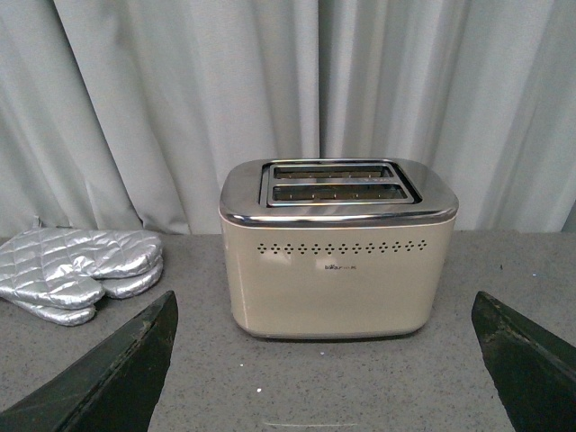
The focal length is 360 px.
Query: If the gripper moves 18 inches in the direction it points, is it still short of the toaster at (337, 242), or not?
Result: No
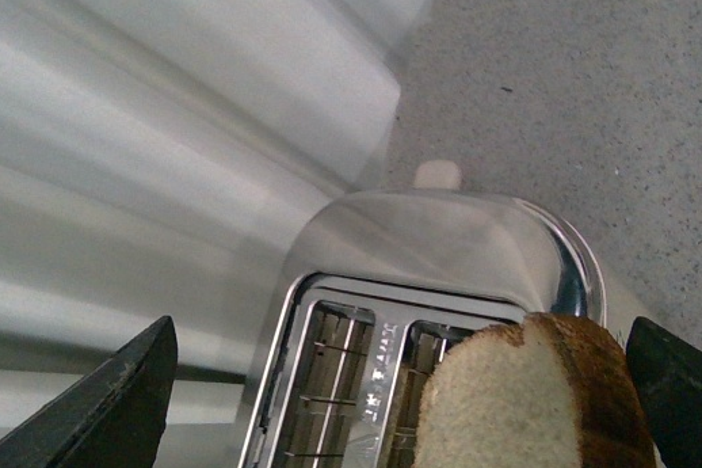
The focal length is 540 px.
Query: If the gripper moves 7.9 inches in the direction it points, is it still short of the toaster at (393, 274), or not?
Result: No
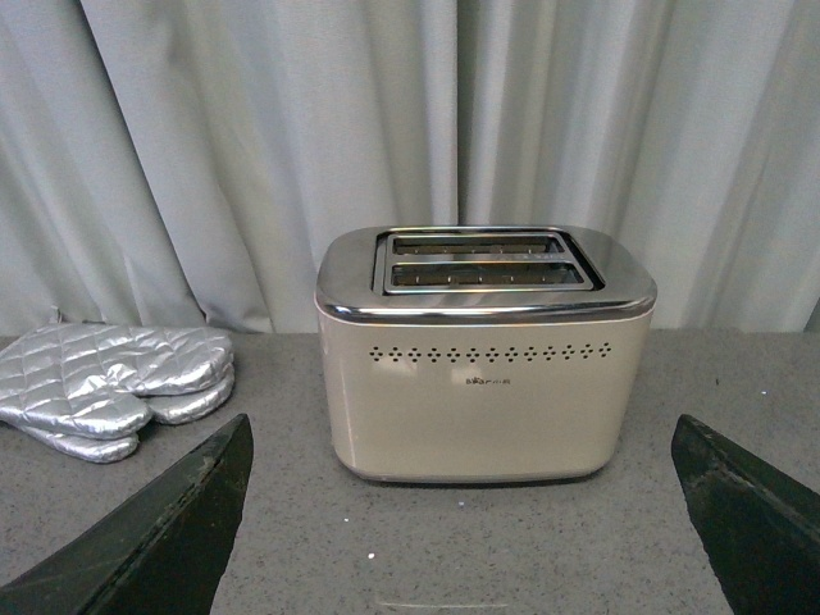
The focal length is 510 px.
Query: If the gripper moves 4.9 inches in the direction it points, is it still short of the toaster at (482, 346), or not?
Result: Yes
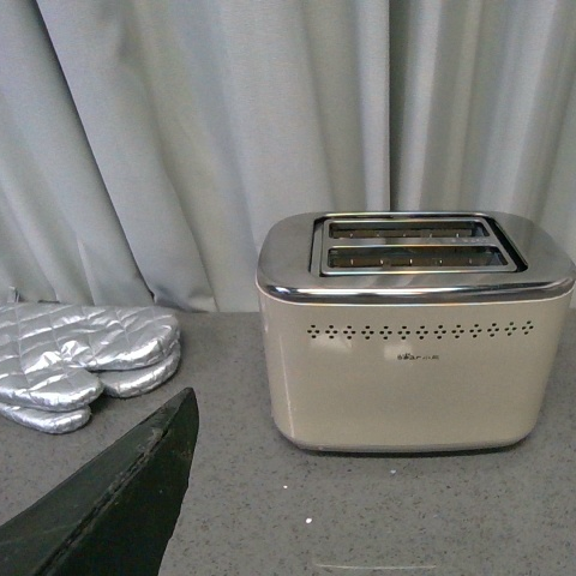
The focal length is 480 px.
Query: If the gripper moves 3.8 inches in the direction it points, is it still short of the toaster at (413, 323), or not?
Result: Yes
